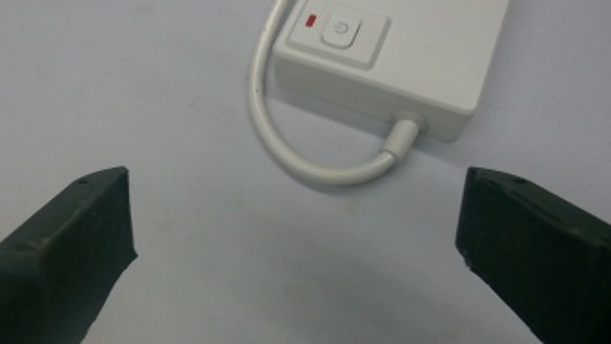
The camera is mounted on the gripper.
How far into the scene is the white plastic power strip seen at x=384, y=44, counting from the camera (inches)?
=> 6 inches
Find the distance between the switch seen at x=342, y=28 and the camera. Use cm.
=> 17 centimetres
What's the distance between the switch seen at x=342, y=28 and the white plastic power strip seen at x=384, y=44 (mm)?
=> 19 millimetres
